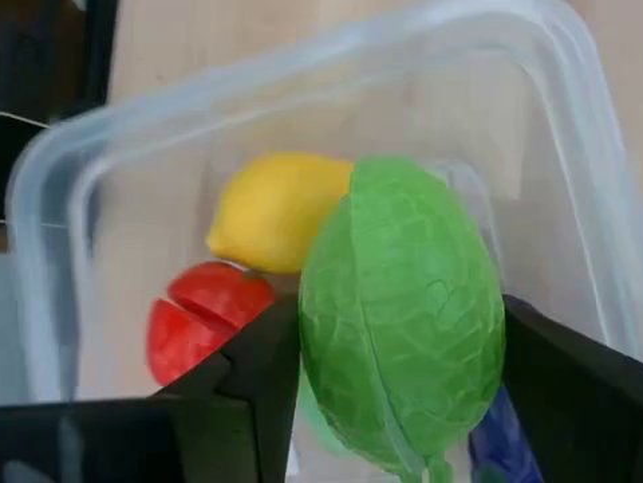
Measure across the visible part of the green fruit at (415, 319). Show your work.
Physical size ~ 4.5 cm
Endpoints: (300, 319), (503, 319)
Size in pixels = 503 - 300 = 203 px
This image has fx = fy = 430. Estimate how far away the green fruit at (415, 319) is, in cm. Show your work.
Depth = focal length * physical size / size in pixels = 430 * 4.5 / 203 = 9.5 cm
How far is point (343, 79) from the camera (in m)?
0.184
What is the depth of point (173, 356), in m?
0.135
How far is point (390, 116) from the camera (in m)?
0.178
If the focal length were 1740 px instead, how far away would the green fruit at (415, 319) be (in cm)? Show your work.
Depth = focal length * physical size / size in pixels = 1740 * 4.5 / 203 = 38.6 cm
